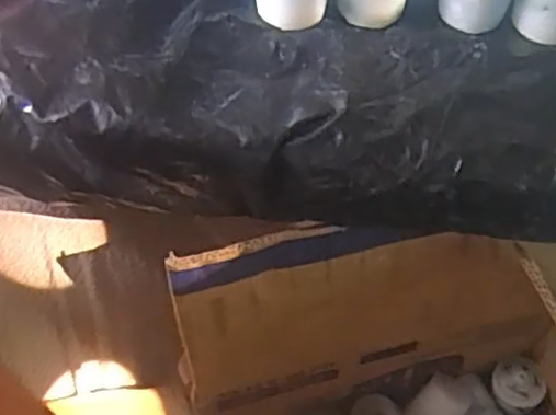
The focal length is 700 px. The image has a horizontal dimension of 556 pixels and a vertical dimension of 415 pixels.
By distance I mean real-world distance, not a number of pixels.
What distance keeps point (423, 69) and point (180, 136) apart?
0.115 m

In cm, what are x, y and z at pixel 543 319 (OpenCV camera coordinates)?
(18.2, 7.7, 46.8)

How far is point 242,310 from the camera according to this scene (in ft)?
1.195

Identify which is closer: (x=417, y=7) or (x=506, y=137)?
(x=506, y=137)

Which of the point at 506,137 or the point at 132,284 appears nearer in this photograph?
the point at 506,137

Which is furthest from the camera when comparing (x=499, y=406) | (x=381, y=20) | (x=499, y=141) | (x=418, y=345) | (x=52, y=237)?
(x=499, y=406)

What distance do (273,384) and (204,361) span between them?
6.5 cm

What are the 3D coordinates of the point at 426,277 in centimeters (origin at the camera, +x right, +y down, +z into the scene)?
(8.2, 3.9, 38.5)

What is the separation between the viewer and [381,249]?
0.356 meters

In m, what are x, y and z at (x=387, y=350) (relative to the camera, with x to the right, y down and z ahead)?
(0.069, 0.090, 0.439)

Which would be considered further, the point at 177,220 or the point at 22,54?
the point at 177,220

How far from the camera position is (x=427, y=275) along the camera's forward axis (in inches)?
15.09

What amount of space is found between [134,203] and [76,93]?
0.057m

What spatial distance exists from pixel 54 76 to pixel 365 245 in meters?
0.166

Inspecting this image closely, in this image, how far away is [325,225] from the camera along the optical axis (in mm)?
333

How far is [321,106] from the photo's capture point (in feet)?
1.001

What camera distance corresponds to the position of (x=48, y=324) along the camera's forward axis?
0.392 metres

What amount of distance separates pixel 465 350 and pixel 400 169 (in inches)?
8.98

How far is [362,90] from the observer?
308 mm

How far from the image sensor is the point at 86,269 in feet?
1.310

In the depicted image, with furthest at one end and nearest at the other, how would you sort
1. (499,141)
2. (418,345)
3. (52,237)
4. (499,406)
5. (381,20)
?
(499,406)
(418,345)
(52,237)
(381,20)
(499,141)

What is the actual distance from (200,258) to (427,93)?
0.128 metres

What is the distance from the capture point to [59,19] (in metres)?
0.325
